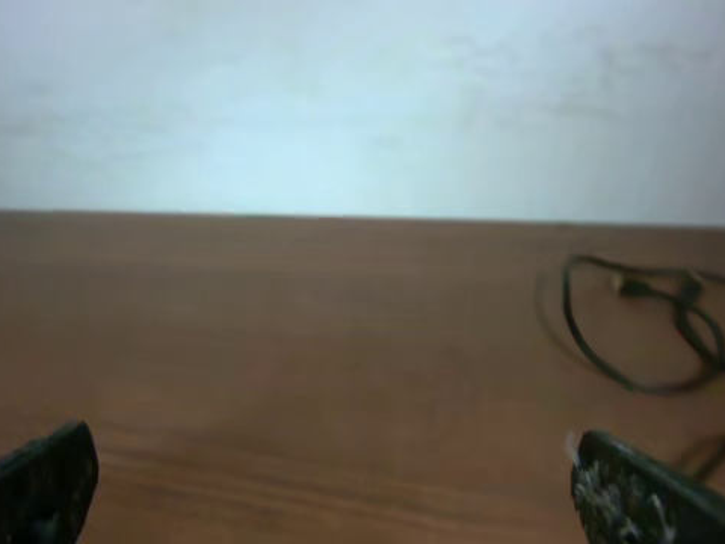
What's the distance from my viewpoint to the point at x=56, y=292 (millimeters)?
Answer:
I'd estimate 493 mm.
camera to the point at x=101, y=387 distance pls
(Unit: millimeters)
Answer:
That's 366 mm.
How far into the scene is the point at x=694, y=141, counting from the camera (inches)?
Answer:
It's roughly 21.3 in from the lens.
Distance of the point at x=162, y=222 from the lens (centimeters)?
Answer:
Maybe 64.8 cm.
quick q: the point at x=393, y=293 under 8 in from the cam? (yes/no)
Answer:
no
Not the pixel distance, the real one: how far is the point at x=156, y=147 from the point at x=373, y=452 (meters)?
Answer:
That's roughly 0.510 m.
